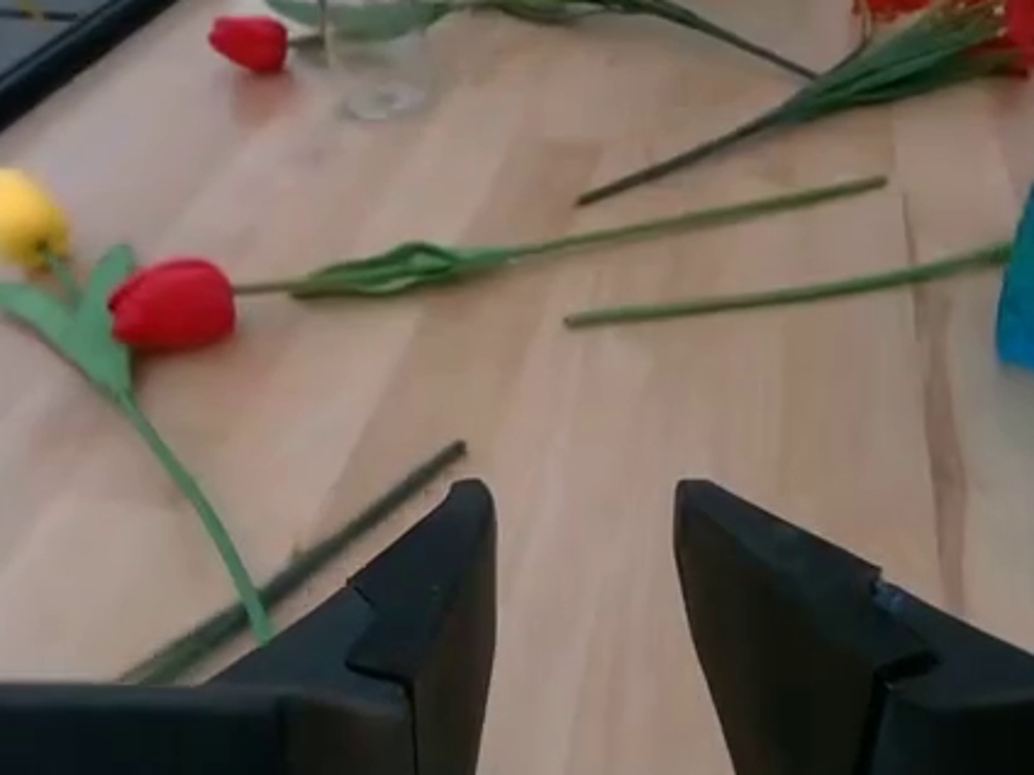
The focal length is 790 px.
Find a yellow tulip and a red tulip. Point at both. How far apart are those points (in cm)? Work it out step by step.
Yellow tulip: pixel (23, 215), depth ≈ 34.8 cm
Red tulip: pixel (174, 305), depth ≈ 30.4 cm
Offset in the image plane ≈ 9.8 cm
Depth offset = 34.8 − 30.4 = 4.4 cm
Distance = √(offset in the image plane² + depth offset²) = √(9.8² + 4.4²) = 10.7 cm
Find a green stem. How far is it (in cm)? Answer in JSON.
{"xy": [179, 476], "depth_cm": 27.0}
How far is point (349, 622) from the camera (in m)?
0.07
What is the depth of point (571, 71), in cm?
46.5
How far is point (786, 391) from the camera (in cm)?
28.4
